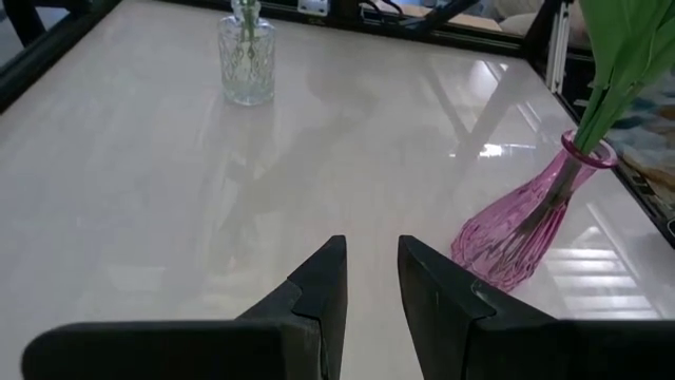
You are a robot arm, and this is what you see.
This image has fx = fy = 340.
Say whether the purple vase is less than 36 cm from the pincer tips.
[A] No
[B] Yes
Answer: B
